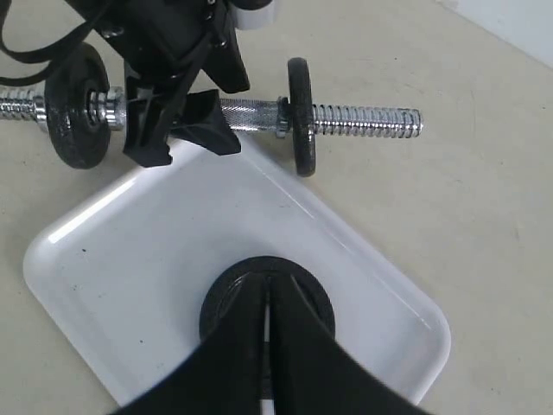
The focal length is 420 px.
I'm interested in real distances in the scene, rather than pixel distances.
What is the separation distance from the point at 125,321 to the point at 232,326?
228mm

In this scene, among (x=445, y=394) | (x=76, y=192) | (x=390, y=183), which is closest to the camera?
(x=445, y=394)

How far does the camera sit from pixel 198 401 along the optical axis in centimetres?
6.1

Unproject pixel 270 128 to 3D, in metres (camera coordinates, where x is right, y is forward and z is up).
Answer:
(-0.004, 0.319, 0.046)

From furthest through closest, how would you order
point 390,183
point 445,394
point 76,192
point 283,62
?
point 283,62 → point 390,183 → point 76,192 → point 445,394

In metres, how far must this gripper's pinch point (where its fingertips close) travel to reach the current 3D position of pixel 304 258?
0.204

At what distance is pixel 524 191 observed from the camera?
0.376 metres

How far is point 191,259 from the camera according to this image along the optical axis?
12.27 inches

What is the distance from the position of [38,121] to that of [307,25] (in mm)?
279

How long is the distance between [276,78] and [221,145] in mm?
129

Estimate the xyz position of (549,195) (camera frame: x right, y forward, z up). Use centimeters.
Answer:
(23.9, 37.6, -0.5)

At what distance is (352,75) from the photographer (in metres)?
0.422

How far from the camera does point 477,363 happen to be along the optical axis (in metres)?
0.299

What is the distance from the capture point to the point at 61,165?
1.112ft

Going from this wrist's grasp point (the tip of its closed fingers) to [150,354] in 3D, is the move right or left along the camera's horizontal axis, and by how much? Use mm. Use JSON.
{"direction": "left", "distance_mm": 80}

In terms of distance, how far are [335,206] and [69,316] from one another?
20.8cm

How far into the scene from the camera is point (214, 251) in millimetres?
317

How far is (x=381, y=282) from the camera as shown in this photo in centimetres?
32.0

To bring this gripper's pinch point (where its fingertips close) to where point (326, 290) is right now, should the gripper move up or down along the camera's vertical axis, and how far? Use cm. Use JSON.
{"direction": "down", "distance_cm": 4.1}

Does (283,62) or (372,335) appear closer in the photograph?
(372,335)

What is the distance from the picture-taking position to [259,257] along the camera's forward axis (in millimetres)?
309

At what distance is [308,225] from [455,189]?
5.34 inches

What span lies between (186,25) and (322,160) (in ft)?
0.574

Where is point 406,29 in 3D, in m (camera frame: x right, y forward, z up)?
(0.142, 0.463, 0.172)

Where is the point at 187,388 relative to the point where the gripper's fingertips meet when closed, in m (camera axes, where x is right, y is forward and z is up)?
(-0.013, -0.055, 0.002)

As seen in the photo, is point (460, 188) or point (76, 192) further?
point (460, 188)

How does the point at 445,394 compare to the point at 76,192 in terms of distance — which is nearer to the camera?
the point at 445,394
